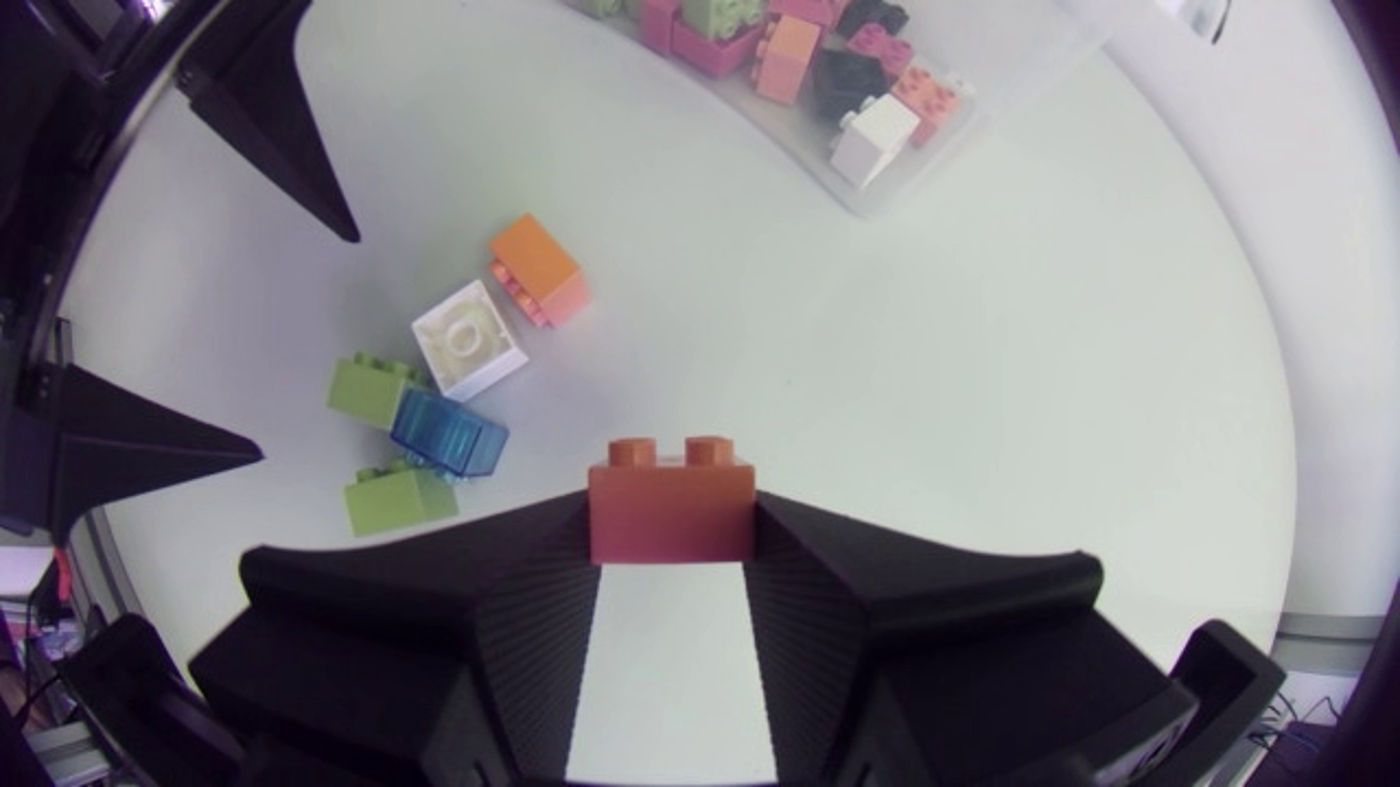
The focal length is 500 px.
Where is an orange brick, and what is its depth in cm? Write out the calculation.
Position in the image: (668, 503)
Opposite edges: (589, 500), (755, 500)
Size in pixels = 755 - 589 = 166 px
Real size ≈ 3.2 cm
Distance from the camera = focal length × real size / size in pixels = 500 × 3.2 / 166 = 9.6 cm
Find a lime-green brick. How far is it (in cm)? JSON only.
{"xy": [372, 381], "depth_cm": 15.0}
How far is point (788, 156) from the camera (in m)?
0.209
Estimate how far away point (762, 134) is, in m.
0.211
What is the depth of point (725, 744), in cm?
16.0
